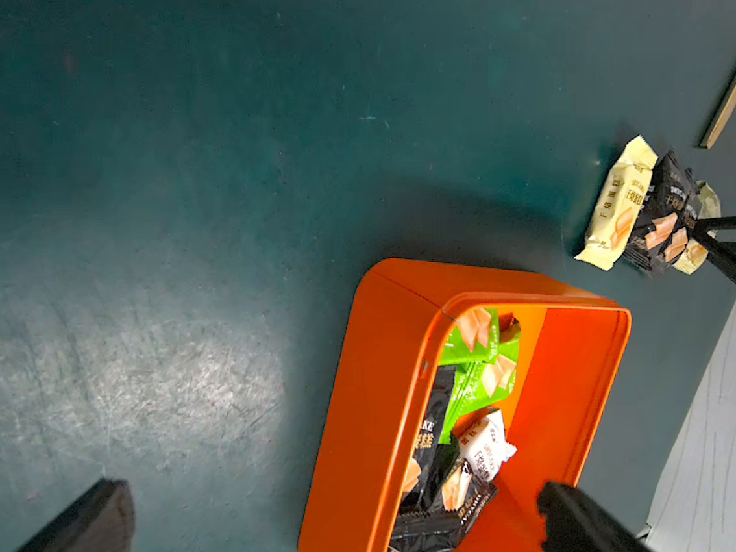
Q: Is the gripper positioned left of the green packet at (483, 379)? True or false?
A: true
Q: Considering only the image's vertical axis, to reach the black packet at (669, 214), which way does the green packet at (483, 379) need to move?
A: up
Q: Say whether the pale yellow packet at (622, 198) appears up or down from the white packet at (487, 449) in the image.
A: up
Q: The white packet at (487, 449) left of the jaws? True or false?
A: false
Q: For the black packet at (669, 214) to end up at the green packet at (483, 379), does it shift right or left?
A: left
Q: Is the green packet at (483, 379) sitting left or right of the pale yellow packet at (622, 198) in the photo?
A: left
